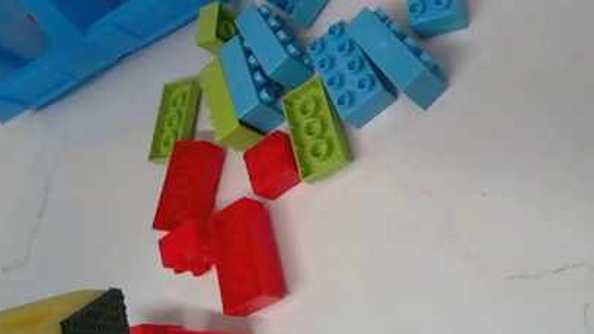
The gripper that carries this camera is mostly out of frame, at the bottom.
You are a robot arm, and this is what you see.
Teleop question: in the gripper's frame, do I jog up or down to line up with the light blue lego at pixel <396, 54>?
Down.
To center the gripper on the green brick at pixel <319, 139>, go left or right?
Left.
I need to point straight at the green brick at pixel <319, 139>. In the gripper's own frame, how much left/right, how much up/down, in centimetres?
Left 2.8 cm, down 9.9 cm.
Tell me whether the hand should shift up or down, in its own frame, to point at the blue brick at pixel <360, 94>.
Down.
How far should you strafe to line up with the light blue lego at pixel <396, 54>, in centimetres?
Right 1.7 cm.
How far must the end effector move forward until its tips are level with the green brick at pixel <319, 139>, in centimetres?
24.0 cm.
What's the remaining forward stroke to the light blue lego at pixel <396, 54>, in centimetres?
23.3 cm.
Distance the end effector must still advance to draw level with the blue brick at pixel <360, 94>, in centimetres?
24.1 cm.
